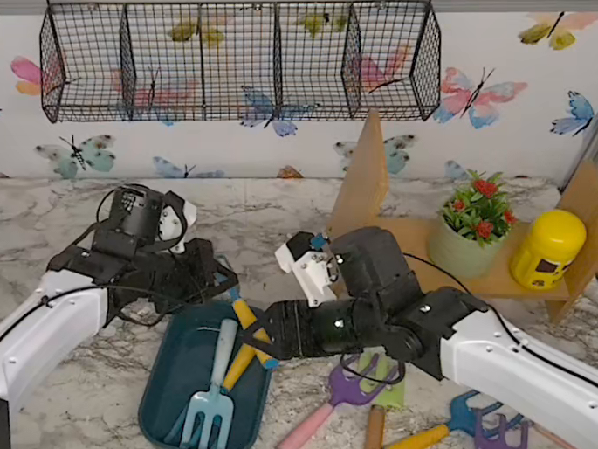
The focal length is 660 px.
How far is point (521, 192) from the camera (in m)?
1.231
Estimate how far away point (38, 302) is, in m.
0.590
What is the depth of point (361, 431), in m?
0.934
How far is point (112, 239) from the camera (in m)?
0.709
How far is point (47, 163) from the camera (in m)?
1.233
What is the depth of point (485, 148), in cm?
118.2
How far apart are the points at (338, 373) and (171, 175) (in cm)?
51.5
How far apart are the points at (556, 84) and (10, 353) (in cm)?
97.5
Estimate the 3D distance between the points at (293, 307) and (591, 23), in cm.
69.8
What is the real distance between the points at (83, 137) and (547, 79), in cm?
79.9
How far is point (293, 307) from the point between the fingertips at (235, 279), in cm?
15.8
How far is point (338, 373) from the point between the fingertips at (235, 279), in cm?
23.5
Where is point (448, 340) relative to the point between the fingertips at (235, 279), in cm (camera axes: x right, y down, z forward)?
18.8, 4.5, -28.4
